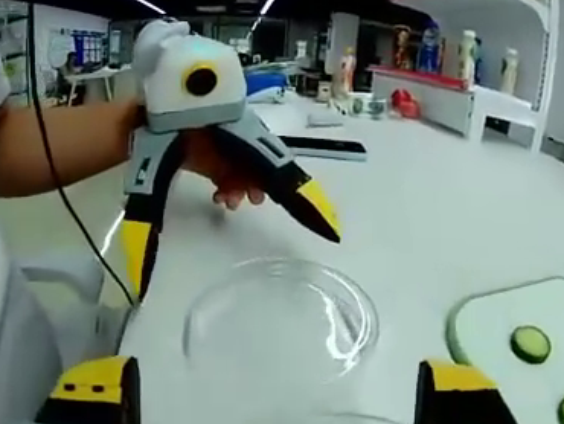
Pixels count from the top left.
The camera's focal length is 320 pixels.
Which is the more faraway one, the surface at (514, 295) or the surface at (252, 5)? Tell me briefly.
The surface at (252, 5).

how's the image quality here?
it's brightly lit but a bit soft and blurry, especially in the background.

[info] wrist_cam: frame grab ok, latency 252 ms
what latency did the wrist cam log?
the wrist cam logged a latency of 252 ms.

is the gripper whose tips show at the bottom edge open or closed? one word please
open

Pick the nearer of the surface at (485, 115) and the surface at (87, 38). Tell me briefly.
The surface at (485, 115), by the look of it.

What's the camera's distance to the surface at (214, 217)? No need to be exact. Tell me briefly.
30 centimeters or so.

quick q: the point at (281, 319) under 40 centimeters from the cam?
Yep

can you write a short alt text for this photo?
a hand holds a white and grey gripper with yellow tips over a white table with a clear round dish on it.

